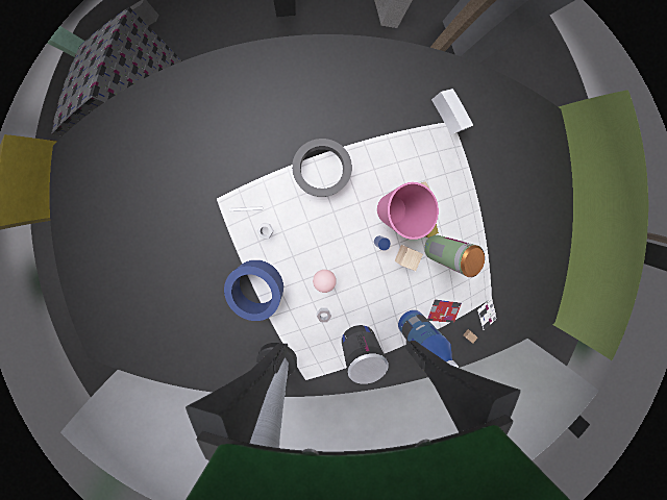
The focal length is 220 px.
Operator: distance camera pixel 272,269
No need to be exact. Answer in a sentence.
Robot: In this image, the depth of pixel 272,269 is roughly 0.39 m.
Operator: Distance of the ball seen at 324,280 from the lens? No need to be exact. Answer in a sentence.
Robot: The distance between the lens and the ball seen at 324,280 is 0.38 m.
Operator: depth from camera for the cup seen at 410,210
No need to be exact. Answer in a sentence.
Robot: The photo places the cup seen at 410,210 at a depth of 0.39 m.
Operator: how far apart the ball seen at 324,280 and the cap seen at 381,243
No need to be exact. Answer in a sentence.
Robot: The distance of the ball seen at 324,280 from the cap seen at 381,243 is about 0.12 m.
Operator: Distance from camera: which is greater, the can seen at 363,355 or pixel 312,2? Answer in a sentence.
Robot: Of the can seen at 363,355 and pixel 312,2, the one with the larger depth is pixel 312,2.
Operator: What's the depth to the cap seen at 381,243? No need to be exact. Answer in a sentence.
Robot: The cap seen at 381,243 appears at a camera distance of 0.38 m.
